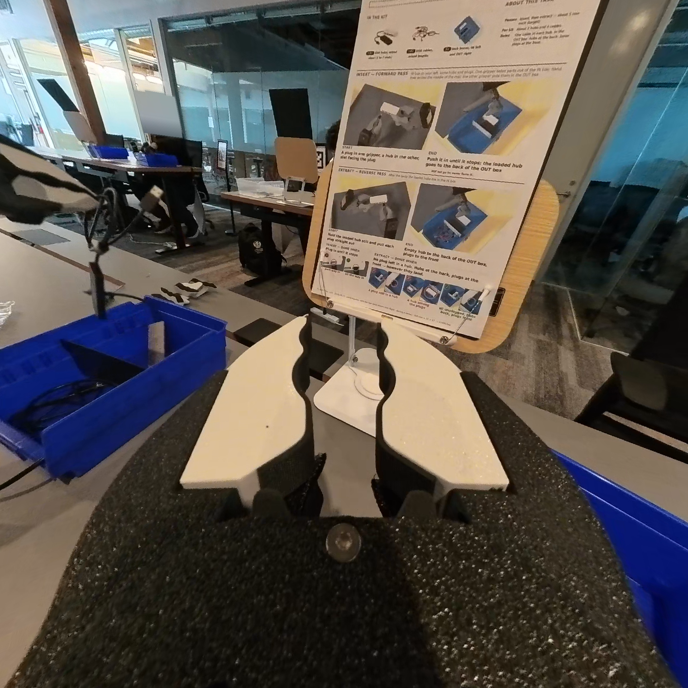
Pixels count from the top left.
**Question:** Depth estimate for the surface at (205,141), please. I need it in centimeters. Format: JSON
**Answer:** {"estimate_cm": 484.6}

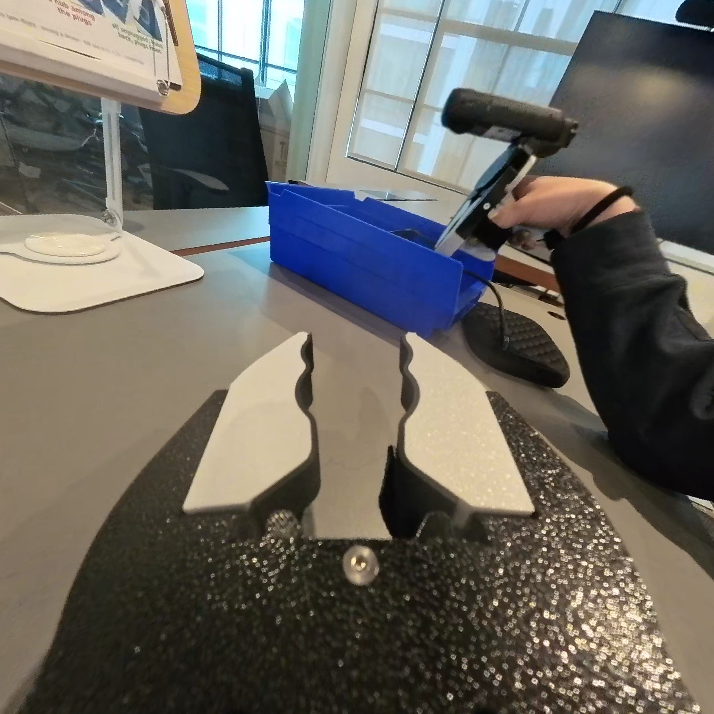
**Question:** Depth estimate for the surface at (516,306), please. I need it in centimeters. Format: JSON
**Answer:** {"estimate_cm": 58.1}

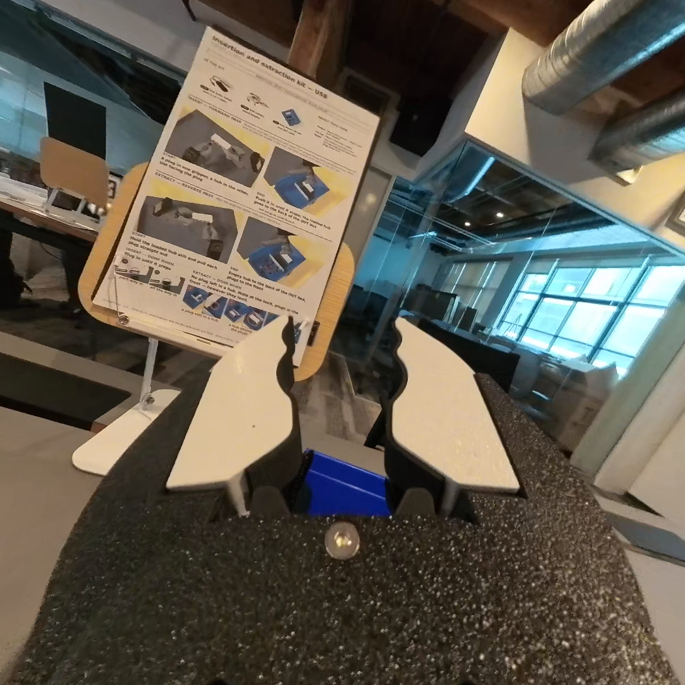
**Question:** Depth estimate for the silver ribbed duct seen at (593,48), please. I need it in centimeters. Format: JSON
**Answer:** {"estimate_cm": 171.2}

